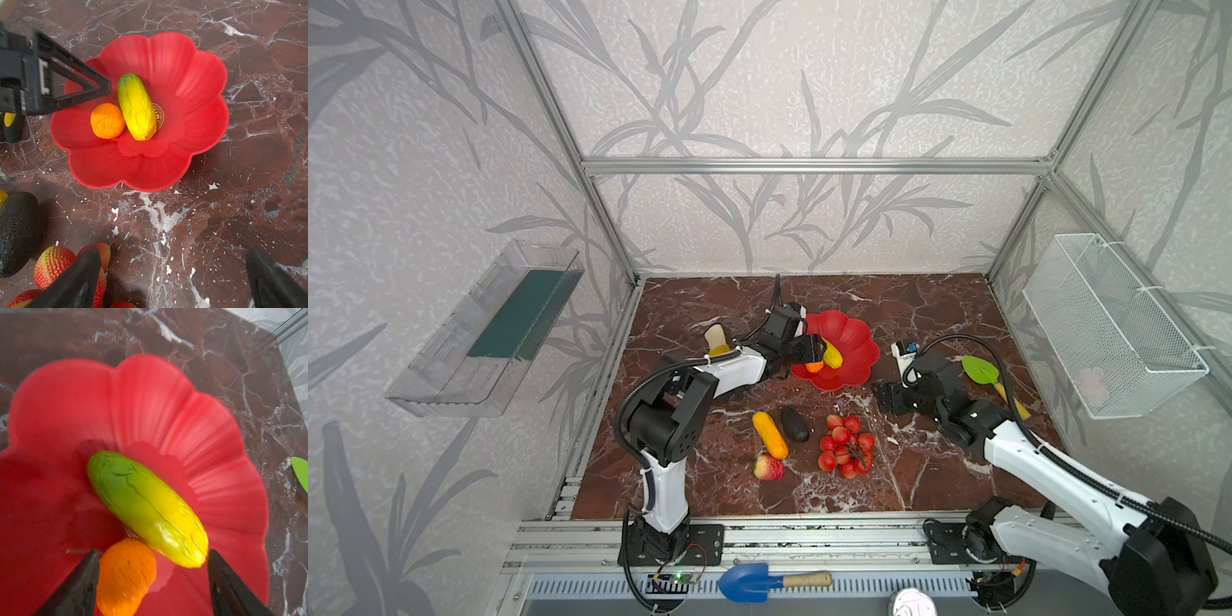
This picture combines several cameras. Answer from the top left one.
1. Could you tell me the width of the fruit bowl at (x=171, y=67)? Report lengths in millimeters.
245 mm
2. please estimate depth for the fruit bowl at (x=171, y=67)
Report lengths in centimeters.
30 cm
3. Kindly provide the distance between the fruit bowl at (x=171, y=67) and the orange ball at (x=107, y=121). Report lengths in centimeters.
14 cm
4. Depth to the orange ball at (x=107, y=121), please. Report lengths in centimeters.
26 cm
